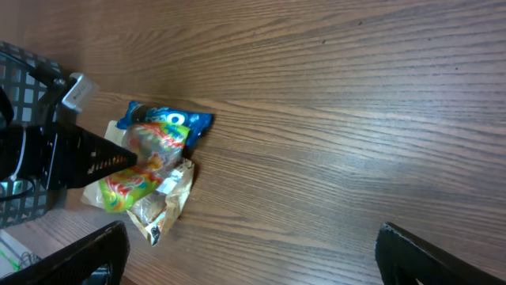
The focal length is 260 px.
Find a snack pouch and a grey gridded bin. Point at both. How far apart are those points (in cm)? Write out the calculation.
Snack pouch: pixel (155, 139), depth ≈ 37.8 cm
Grey gridded bin: pixel (20, 210), depth ≈ 52.2 cm
Offset in the image plane ≈ 36.3 cm
Depth offset = 52.2 − 37.8 = 14.4 cm
Total distance = √(offset in the image plane² + depth offset²) = √(36.3² + 14.4²) = 39.1 cm
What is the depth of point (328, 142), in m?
0.317
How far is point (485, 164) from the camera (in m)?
0.245
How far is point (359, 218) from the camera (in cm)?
29.6
